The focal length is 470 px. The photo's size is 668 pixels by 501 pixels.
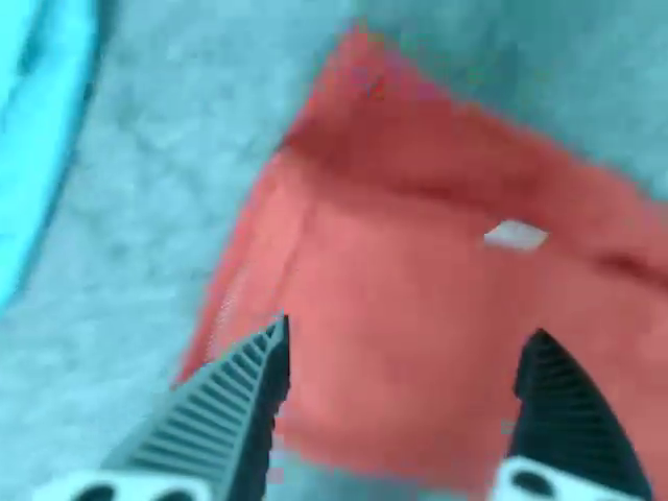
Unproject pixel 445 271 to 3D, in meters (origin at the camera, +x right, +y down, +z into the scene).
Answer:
(0.045, 0.009, 0.176)

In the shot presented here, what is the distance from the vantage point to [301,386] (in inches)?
7.83

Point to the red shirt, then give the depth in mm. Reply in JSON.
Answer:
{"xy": [418, 282], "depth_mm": 178}

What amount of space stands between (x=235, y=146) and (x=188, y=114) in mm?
18

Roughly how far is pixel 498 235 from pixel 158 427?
12.9 cm

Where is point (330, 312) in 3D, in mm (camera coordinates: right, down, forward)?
(2, 26, 185)

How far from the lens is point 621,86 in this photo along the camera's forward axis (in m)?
0.15

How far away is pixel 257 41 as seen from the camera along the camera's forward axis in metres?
0.14

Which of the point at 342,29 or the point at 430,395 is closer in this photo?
the point at 342,29

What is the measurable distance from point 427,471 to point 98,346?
0.16m

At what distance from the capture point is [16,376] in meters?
0.21

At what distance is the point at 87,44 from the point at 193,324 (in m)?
0.11

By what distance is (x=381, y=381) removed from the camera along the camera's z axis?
0.20m

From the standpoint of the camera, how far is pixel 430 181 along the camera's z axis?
0.16 m

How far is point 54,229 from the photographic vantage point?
0.566 ft

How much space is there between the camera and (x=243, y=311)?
18.7 cm
